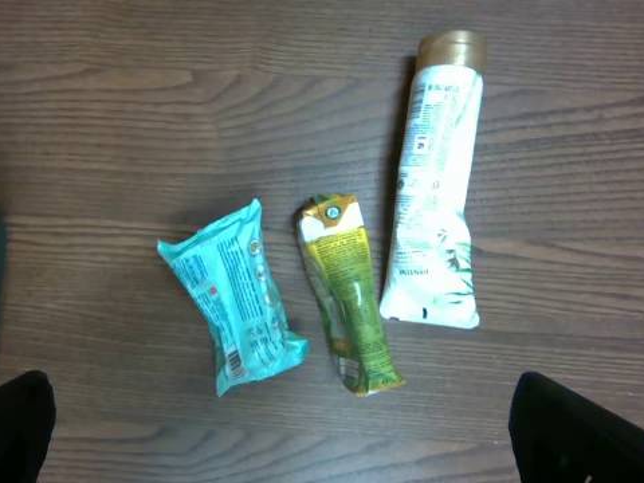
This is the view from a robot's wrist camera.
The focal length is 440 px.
**Question:** To hide the pale green plastic wipes pack, which half of the photo should you cover, the left or right?
**Answer:** Left

**Question:** If one sentence says the pale green plastic wipes pack is not left of centre and another says the pale green plastic wipes pack is not right of centre, which sentence is correct, the first or the second?
**Answer:** The second

